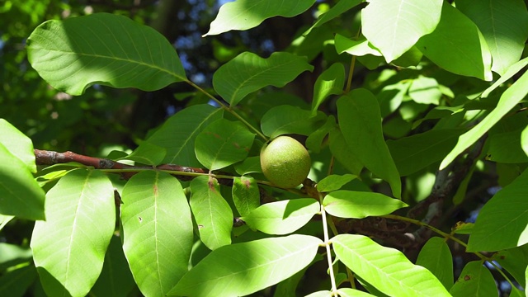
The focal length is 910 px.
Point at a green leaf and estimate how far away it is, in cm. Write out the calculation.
Position in the image: (103, 54)
Edges: (27, 48), (181, 63)
Apparent span = sqrt((181 - 27)^2 + (63 - 48)^2) = 155 px
Real span: about 13.7 cm
Depth = focal length * real span / apparent span = 910 * 13.7 / 155 = 80.4 cm
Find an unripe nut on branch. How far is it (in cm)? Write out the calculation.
Position in the image: (285, 162)
Edges: (270, 143), (301, 182)
Apparent span = sqrt((301 - 270)^2 + (182 - 143)^2) = 50 px
Real span: about 4.2 cm
Depth = focal length * real span / apparent span = 910 * 4.2 / 50 = 76.4 cm
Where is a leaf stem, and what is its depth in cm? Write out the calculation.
Position in the image: (328, 250)
Edges: (322, 205), (334, 294)
Apparent span = sqrt((334 - 322)^2 + (294 - 205)^2) = 90 px
Real span: about 6.9 cm
Depth = focal length * real span / apparent span = 910 * 6.9 / 90 = 69.8 cm
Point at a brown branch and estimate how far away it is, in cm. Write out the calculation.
Position in the image: (108, 164)
Edges: (35, 156), (207, 172)
Apparent span = sqrt((207 - 35)^2 + (172 - 156)^2) = 173 px
Real span: about 13.9 cm
Depth = focal length * real span / apparent span = 910 * 13.9 / 173 = 73.1 cm
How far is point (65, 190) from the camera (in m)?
0.69
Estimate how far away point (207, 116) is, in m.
0.84
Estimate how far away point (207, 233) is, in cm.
71.2
